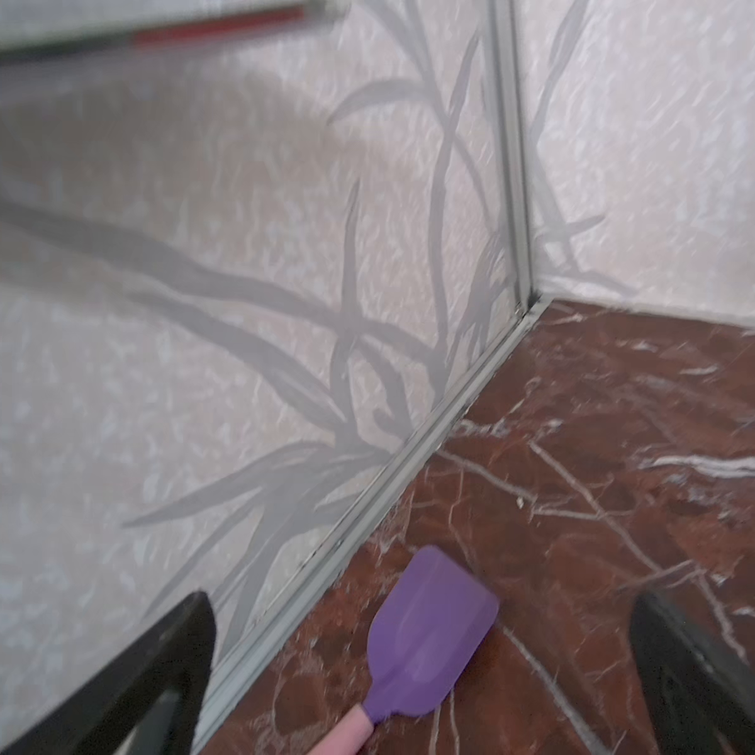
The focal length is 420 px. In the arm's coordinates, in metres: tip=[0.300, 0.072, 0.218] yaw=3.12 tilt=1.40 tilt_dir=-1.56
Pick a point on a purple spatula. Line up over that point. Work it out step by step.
Purple spatula: at (428, 634)
Going straight down, the gripper lands: below the picture
Gap right in the picture ≈ -0.032 m
Gap up in the picture ≈ 0.084 m
Picture right, in the arm's axes = (cos(yaw), sin(yaw)) = (cos(3.12), sin(3.12)) = (-1.000, 0.022)
Picture up, in the arm's axes = (-sin(yaw), cos(yaw)) = (-0.022, -1.000)
Move = gap right * picture right + gap up * picture up = -0.032 * (-1.000, 0.022) + 0.084 * (-0.022, -1.000) = (0.030, -0.085) m
Goal = tip + move = (0.300, 0.072) + (0.030, -0.085) = (0.330, -0.013) m
Length of the move = sqrt(0.030^2 + (-0.085)^2) = 0.090 m
Lined up before moving (within 0.02 m)? 0.090 >= 0.02, so no
